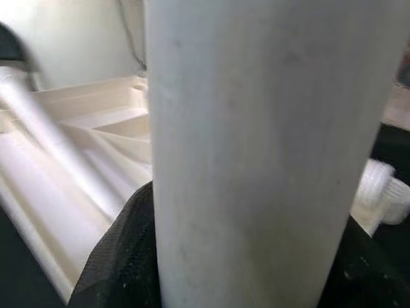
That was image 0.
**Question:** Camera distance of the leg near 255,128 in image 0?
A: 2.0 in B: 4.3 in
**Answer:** A

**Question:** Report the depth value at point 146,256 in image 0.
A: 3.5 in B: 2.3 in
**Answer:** B

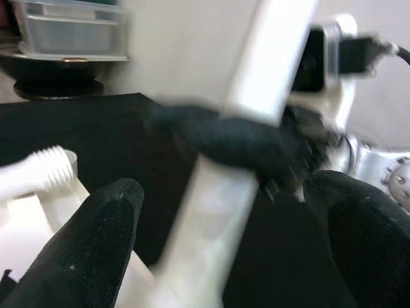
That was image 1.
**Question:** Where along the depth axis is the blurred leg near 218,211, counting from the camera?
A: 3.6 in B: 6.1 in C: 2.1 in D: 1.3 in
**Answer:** B

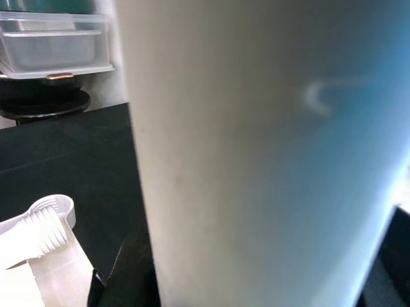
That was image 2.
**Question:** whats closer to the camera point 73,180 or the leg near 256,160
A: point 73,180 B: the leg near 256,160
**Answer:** B

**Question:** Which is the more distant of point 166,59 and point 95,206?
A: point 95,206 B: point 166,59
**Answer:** A

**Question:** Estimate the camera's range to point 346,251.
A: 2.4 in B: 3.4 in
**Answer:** A

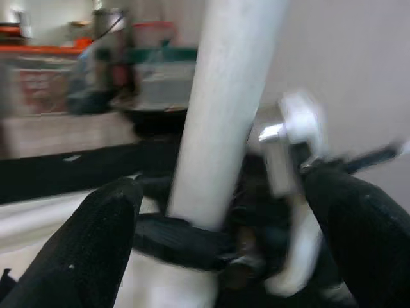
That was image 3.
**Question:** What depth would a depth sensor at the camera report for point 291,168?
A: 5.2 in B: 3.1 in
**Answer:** A

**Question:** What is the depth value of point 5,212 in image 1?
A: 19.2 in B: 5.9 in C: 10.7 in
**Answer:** C

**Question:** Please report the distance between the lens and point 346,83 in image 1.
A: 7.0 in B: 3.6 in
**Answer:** A

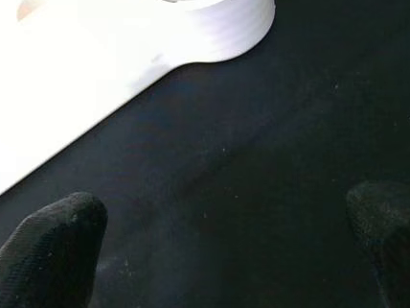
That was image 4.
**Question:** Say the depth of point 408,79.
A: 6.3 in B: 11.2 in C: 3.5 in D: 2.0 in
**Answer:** A

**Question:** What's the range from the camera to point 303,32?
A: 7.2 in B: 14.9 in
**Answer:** A

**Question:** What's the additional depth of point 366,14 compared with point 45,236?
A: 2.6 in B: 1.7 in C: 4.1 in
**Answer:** C

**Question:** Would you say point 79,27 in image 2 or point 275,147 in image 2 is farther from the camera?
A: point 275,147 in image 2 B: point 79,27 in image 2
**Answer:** B

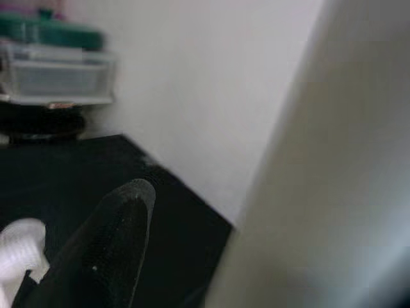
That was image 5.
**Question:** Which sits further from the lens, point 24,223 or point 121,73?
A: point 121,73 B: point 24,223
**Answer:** A

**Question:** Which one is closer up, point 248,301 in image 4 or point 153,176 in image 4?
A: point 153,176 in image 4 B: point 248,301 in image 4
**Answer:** B

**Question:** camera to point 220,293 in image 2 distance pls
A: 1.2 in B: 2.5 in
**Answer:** B

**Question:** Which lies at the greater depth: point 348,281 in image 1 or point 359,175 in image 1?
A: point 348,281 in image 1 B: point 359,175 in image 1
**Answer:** B

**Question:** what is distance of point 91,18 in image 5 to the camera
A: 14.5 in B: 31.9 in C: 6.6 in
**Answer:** B

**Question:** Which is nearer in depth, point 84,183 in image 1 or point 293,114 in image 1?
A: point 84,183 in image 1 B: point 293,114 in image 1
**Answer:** B

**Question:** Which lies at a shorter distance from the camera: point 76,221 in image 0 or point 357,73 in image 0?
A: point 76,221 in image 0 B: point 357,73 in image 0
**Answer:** B

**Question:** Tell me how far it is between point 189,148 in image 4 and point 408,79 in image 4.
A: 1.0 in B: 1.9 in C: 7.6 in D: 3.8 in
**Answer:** D

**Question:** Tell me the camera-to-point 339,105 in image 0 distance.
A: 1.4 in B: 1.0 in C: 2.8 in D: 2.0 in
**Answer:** D

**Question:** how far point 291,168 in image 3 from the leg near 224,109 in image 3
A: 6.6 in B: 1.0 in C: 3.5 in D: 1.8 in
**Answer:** D

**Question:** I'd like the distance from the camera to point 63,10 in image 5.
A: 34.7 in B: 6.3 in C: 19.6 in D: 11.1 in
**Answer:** A

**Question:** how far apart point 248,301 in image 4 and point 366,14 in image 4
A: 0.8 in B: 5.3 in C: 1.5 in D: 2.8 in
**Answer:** B

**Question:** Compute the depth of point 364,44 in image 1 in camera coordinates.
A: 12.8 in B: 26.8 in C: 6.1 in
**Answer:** C

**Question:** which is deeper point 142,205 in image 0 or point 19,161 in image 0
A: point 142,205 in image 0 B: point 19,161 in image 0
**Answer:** B

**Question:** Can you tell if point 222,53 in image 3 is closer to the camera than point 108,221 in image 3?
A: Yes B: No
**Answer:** B

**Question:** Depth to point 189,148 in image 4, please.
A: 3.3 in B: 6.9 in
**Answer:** B

